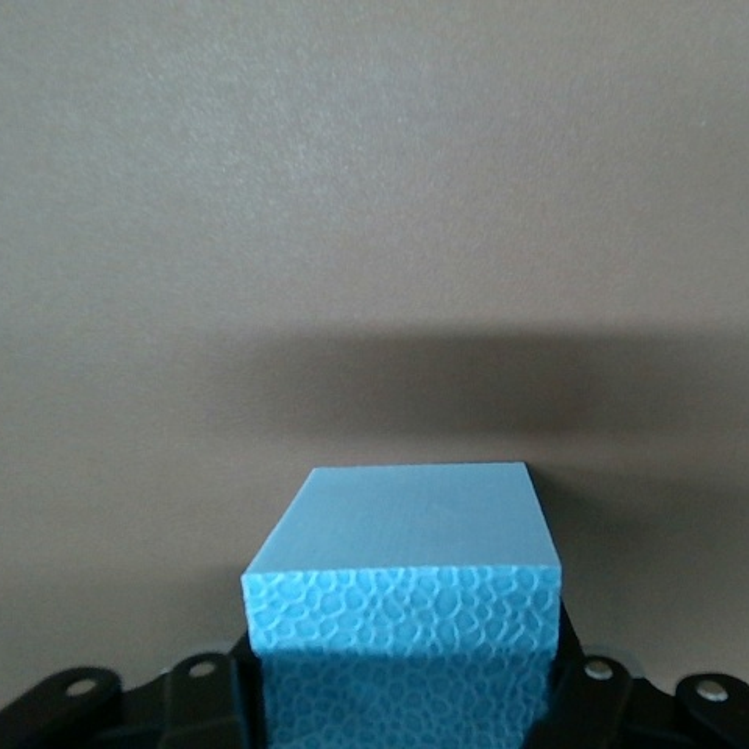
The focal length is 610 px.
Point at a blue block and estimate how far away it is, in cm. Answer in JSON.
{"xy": [401, 589], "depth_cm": 11.2}
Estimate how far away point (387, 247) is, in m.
0.154
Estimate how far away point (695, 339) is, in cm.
16.4
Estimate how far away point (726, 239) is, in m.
0.159
